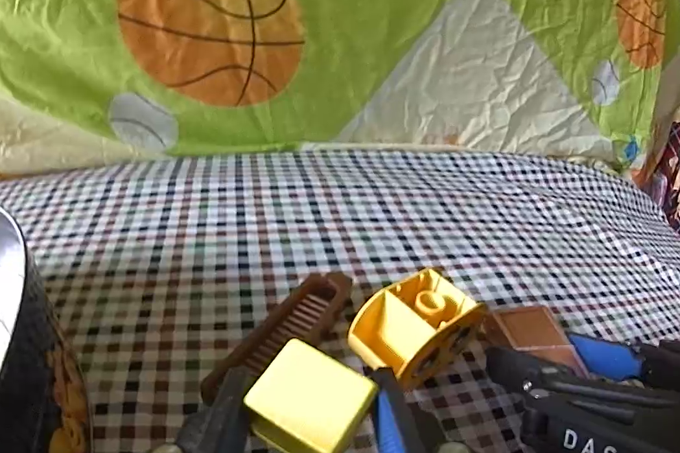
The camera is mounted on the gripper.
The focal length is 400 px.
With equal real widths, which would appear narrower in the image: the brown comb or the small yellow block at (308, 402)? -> the brown comb
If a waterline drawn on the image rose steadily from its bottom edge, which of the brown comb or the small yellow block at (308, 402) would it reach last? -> the brown comb
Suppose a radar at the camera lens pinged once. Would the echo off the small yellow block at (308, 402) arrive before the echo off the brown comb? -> yes
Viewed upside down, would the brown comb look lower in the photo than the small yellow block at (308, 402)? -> yes
